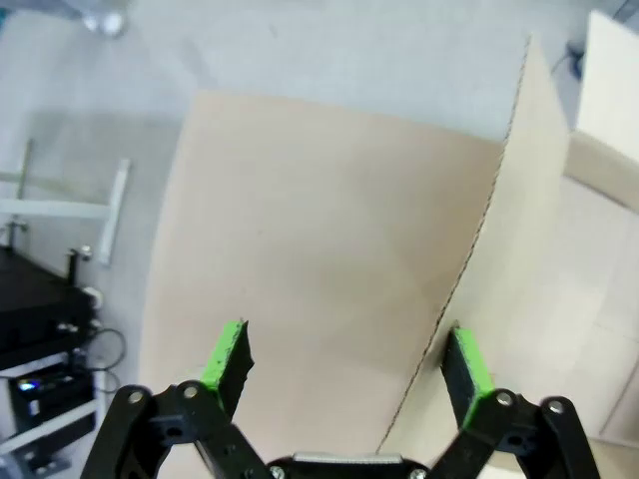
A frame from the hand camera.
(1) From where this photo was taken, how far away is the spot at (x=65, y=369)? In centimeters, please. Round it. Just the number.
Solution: 139
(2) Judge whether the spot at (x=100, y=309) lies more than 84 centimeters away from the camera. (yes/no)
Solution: yes
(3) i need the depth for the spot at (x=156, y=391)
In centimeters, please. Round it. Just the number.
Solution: 41
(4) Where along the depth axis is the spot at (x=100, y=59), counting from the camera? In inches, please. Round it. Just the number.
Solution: 58
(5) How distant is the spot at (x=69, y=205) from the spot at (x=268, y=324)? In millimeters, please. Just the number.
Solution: 1277
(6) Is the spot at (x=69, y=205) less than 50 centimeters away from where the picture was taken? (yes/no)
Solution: no
